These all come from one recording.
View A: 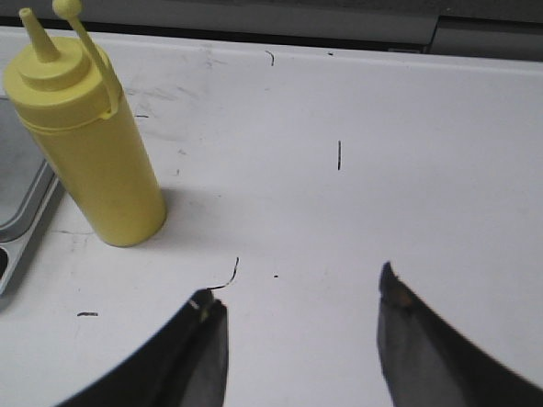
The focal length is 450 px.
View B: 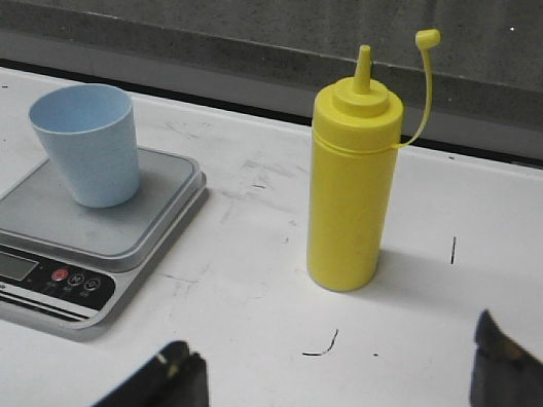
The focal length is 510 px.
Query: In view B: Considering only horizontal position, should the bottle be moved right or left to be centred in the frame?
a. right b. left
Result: b
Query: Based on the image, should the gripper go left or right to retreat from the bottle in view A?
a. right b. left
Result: a
